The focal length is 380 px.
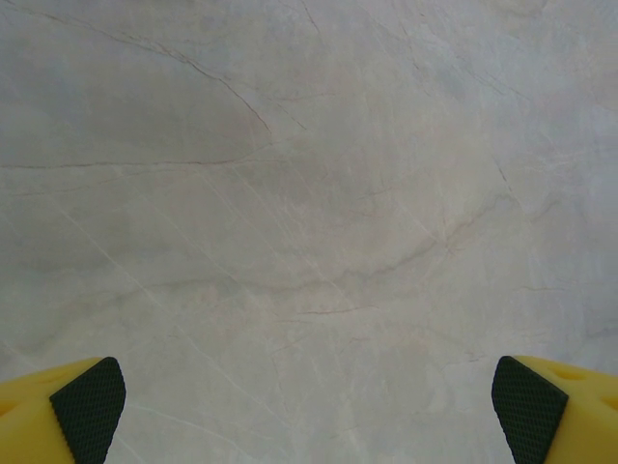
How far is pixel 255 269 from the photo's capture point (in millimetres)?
155

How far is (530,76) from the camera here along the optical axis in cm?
25.6

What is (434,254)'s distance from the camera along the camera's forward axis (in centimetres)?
20.7

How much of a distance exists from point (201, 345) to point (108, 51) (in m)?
0.11

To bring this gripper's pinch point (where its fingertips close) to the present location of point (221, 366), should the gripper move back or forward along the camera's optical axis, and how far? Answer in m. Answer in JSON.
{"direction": "forward", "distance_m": 0.055}

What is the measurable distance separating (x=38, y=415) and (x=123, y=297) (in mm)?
67

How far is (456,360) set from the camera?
0.21 metres

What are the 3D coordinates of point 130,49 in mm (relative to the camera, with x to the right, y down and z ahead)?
(-61, -65, 133)

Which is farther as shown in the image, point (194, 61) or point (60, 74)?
point (194, 61)

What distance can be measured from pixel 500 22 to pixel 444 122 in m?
0.09

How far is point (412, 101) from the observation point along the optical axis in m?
0.20

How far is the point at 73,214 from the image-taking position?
0.12m

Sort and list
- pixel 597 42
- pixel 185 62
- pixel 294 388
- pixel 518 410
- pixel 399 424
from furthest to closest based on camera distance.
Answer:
1. pixel 597 42
2. pixel 399 424
3. pixel 294 388
4. pixel 185 62
5. pixel 518 410

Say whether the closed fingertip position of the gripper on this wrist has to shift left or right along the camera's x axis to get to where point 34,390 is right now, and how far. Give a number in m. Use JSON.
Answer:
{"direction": "left", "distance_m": 0.053}

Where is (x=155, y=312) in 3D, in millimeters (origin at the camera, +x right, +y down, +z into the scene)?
(-53, 29, 136)

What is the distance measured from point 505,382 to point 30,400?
10.0cm

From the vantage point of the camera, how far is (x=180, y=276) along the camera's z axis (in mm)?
140

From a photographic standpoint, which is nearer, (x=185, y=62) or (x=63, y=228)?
(x=63, y=228)

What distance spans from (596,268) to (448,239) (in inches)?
6.92

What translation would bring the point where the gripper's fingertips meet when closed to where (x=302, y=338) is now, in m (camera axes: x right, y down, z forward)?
(-0.001, 0.011, 0.073)

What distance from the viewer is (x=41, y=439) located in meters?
0.07

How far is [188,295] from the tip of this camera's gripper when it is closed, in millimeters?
67

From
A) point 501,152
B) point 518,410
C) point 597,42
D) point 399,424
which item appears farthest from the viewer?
point 597,42

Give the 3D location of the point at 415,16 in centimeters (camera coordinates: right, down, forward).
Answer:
(6.0, -11.6, 20.2)

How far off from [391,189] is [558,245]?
6.41 inches

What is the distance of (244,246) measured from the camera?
153 mm

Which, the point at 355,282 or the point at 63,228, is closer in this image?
the point at 63,228
